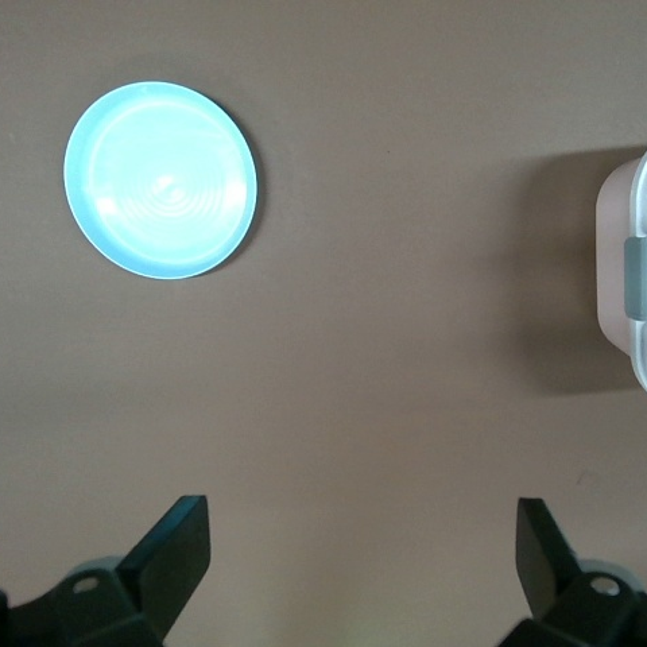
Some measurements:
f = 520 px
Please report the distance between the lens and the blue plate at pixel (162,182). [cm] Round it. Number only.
51
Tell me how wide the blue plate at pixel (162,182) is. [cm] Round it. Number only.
19
